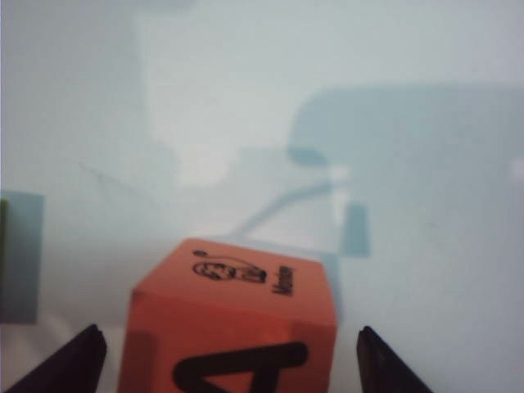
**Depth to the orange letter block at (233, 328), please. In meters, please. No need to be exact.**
Approximately 0.08 m.

